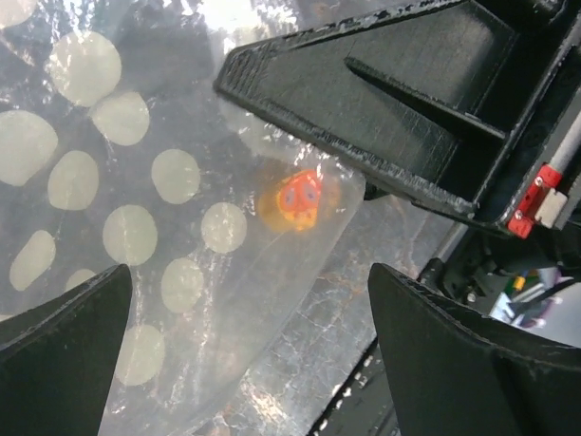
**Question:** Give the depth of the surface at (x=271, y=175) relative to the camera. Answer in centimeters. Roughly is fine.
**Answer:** about 35 cm

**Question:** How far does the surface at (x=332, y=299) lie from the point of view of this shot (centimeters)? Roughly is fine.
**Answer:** about 35 cm

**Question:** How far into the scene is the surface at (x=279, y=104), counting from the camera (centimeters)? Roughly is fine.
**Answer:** about 11 cm

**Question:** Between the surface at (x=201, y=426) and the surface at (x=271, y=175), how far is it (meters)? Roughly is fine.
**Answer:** about 0.20 m

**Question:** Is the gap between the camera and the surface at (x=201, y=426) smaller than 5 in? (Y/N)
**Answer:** N

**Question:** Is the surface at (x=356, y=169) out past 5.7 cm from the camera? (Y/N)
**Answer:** Y

